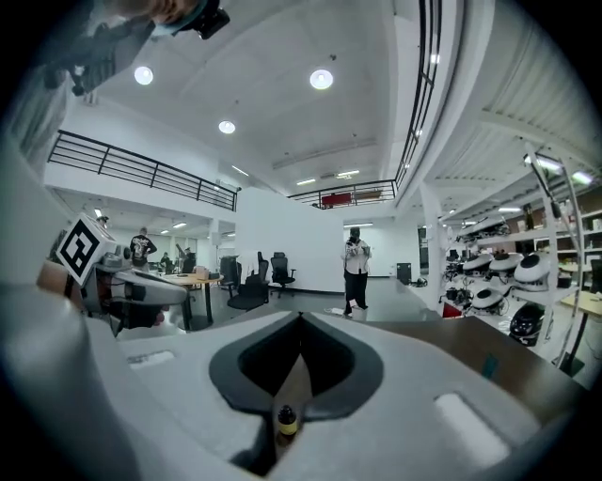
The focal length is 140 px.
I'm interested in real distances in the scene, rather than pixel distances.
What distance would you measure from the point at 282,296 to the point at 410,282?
482.9 cm

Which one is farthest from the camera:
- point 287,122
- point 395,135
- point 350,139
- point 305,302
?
point 350,139

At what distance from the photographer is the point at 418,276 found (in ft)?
15.16

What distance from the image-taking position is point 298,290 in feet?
12.77

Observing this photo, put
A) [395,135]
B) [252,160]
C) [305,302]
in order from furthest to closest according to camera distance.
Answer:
[252,160] > [395,135] > [305,302]

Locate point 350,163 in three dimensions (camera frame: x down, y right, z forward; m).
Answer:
(-4.263, 2.479, 6.751)

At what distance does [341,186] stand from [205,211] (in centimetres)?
487.1

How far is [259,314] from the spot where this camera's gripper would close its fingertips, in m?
0.73

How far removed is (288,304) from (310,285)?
1.05 meters

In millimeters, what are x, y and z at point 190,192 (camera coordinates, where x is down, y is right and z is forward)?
(-1571, -3400, 3476)

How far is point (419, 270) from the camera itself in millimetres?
4626

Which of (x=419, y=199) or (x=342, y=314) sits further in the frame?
(x=419, y=199)

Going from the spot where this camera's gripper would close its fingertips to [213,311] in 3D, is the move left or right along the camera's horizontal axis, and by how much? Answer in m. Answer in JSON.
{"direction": "left", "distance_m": 1.706}

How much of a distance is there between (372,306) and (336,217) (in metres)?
2.32

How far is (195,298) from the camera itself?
291.9cm

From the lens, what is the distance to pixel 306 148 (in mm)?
5812

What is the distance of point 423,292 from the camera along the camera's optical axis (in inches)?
125.77

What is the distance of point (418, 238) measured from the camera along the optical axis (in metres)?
4.65

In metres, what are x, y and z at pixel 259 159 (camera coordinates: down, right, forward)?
(-4.220, -2.200, 6.265)

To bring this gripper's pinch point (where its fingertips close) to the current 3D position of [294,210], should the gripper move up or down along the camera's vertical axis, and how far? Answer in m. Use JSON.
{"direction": "up", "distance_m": 1.022}

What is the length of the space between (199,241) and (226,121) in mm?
6175

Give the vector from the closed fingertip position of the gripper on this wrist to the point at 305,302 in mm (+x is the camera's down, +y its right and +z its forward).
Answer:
(1237, 43, 2874)

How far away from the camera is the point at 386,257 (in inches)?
201.42

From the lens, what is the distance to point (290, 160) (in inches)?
258.36

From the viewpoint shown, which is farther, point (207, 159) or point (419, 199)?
point (207, 159)

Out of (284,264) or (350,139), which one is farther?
(350,139)

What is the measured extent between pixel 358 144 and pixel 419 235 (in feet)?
15.16
